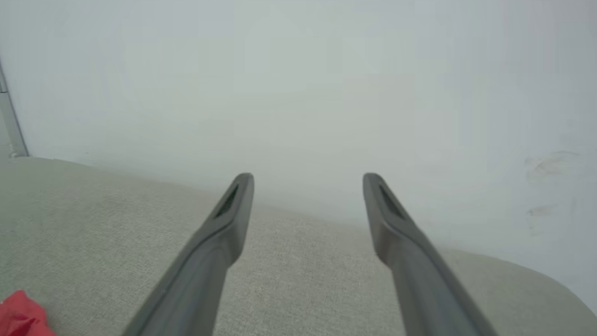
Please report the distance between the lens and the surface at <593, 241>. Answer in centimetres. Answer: 50.6 cm
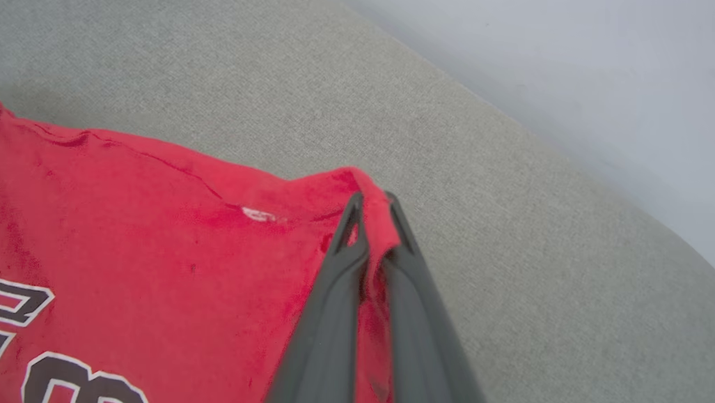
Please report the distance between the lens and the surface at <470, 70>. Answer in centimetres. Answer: 50.8 cm
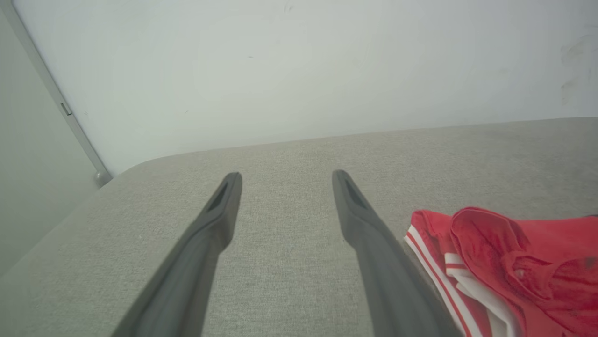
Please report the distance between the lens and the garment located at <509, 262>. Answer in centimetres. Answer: 15.0 cm
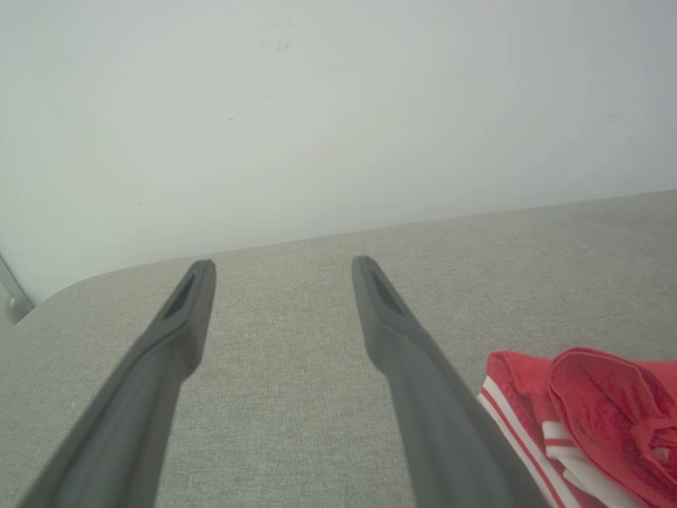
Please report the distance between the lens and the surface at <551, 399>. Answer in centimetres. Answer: 18.9 cm
